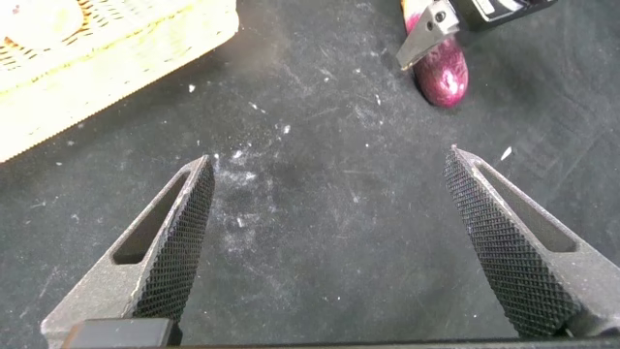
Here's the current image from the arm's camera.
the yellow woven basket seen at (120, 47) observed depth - 22 centimeters
